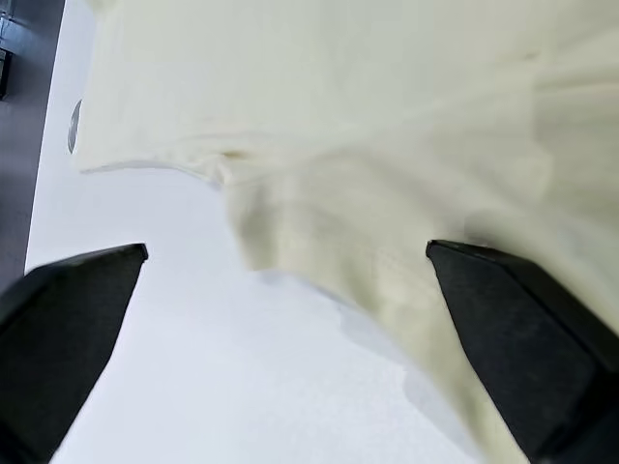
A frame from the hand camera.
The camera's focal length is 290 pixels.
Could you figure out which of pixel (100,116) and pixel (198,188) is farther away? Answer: pixel (100,116)
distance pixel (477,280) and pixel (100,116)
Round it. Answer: 0.38 metres
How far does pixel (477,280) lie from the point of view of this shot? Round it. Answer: 0.07 metres
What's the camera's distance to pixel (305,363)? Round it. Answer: 0.13 metres
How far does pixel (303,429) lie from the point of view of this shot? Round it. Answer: 0.13 metres
